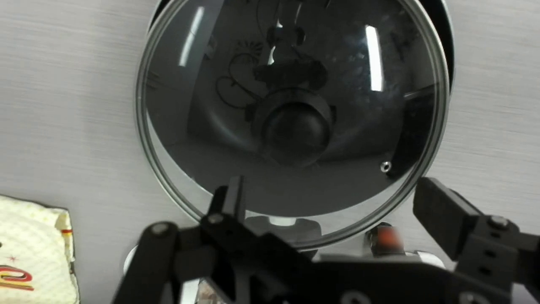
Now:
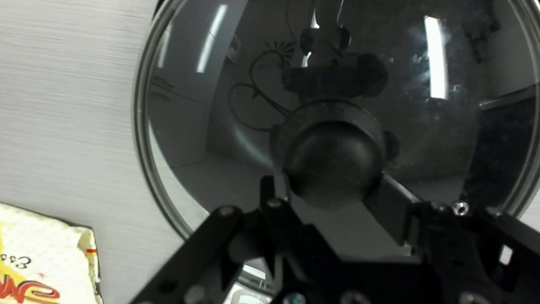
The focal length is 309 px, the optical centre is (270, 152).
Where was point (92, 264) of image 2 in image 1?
[68, 244]
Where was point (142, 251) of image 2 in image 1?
[117, 230]
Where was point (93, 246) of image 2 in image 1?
[69, 227]
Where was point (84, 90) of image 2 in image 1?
[65, 79]
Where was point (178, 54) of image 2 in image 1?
[167, 53]
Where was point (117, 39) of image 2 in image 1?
[100, 34]
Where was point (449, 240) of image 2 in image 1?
on the gripper
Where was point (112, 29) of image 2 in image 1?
[95, 25]
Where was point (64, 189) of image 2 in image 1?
[40, 173]
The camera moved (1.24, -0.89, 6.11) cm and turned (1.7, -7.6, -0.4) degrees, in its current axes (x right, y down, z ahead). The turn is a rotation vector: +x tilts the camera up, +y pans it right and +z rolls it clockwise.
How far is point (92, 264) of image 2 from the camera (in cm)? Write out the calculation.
Same point in image 1: (68, 244)
Lens distortion: small
With the camera's turn undone = (68, 244) rotated by (-1.7, 7.6, 0.4) degrees = (120, 246)
Parallax in x = 120 - 92 = 28 px
Pixels from centre = 120 - 270 = -150 px
Depth = (focal length * move right - pixels from centre * move ahead) / parallax = (309 * 1.24 - (-150) * 6.11) / 28 = (383.16 - (-916.5)) / 28 = 1299.66 / 28 = 46.4 cm
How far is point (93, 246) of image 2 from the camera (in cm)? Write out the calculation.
Same point in image 1: (69, 227)
Lens distortion: small
With the camera's turn undone = (69, 227) rotated by (-1.7, 7.6, 0.4) degrees = (121, 230)
Parallax in x = 121 - 93 = 28 px
Pixels from centre = 121 - 270 = -149 px
Depth = (focal length * move right - pixels from centre * move ahead) / parallax = (309 * 1.24 - (-149) * 6.11) / 28 = (383.16 - (-910.39)) / 28 = 1293.55 / 28 = 46.2 cm
